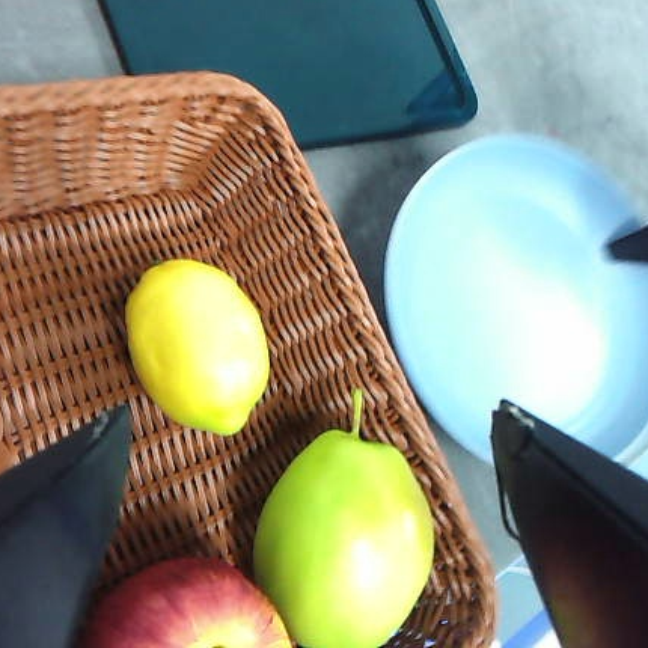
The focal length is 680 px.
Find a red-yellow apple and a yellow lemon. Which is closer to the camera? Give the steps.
Red-yellow apple: at (192, 612), depth ≈ 22.8 cm
Yellow lemon: at (198, 345), depth ≈ 27.7 cm
Depths: 22.8 < 27.7
Closer: red-yellow apple
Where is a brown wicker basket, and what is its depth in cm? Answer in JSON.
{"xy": [0, 168], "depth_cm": 29.0}
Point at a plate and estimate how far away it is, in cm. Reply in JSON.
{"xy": [514, 302], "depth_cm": 47.3}
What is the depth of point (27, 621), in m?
0.091
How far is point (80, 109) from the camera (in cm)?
28.9
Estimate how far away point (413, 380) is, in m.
0.383
